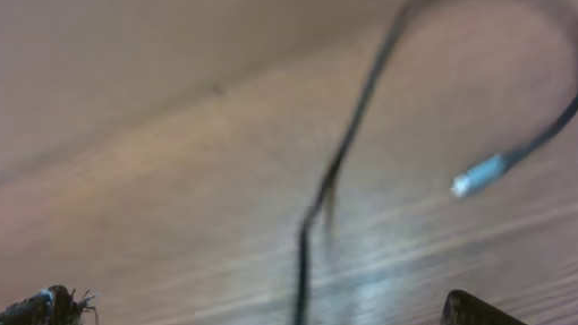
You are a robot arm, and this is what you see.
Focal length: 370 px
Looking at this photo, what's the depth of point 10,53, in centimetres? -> about 21.6 centimetres
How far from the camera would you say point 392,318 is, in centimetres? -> about 20.2 centimetres
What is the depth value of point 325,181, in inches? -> about 9.5 inches
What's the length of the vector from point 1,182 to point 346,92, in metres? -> about 0.310 metres
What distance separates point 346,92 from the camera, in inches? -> about 10.3 inches
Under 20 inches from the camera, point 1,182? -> yes
